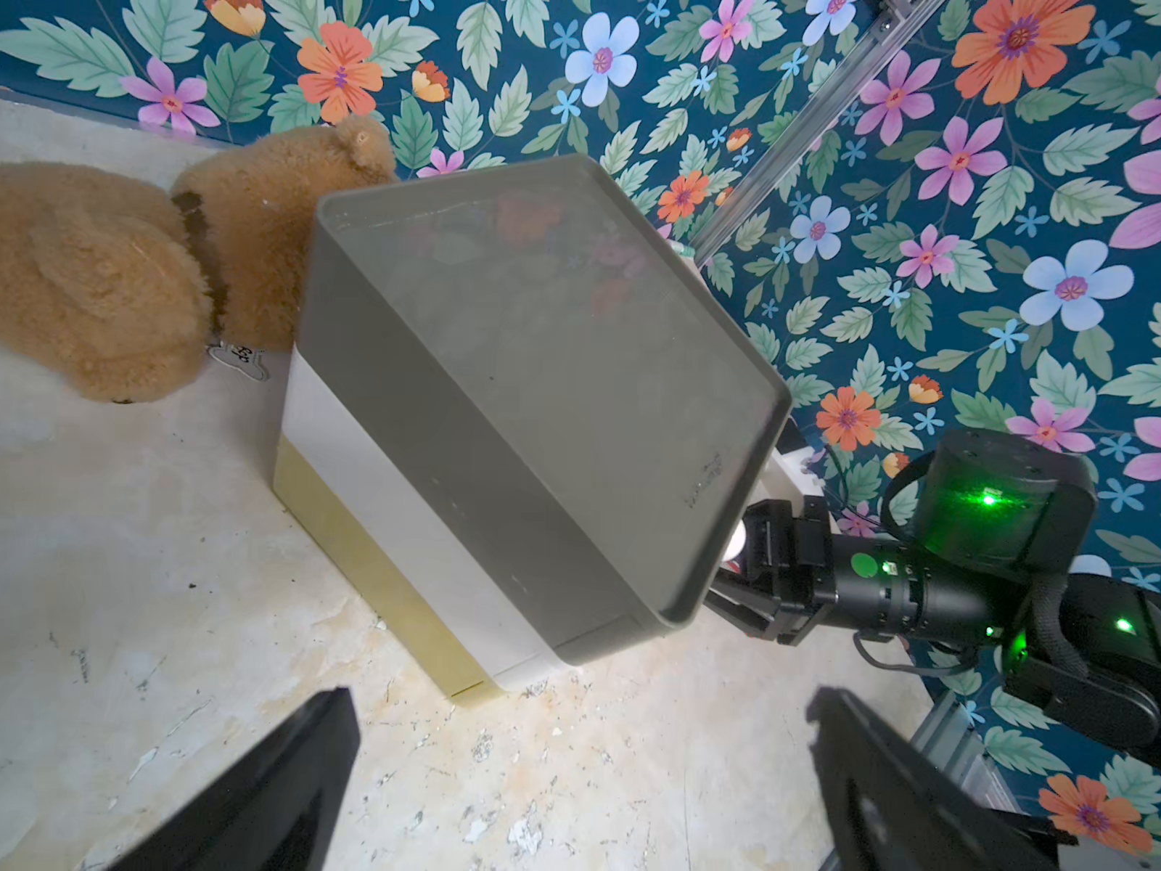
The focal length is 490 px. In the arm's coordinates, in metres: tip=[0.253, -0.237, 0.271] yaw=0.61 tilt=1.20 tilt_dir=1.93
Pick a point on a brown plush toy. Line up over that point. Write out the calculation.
Brown plush toy: pixel (68, 271)
Where the gripper would land: (341, 797)
Gap right in the picture ≈ -0.191 m
Gap up in the picture ≈ 0.177 m
Picture right, in the arm's axes = (cos(yaw), sin(yaw)) = (cos(0.61), sin(0.61)) = (0.820, 0.573)
Picture up, in the arm's axes = (-sin(yaw), cos(yaw)) = (-0.573, 0.820)
Move = gap right · picture right + gap up · picture up = -0.191 · (0.820, 0.573) + 0.177 · (-0.573, 0.820) = (-0.258, 0.036) m
Goal = tip + move = (0.253, -0.237) + (-0.258, 0.036) = (-0.005, -0.201) m
Length of the move = √((-0.258)² + 0.036²) = 0.260 m
Lined up before the move (within 0.02 m)? 0.260 ≥ 0.02, so no
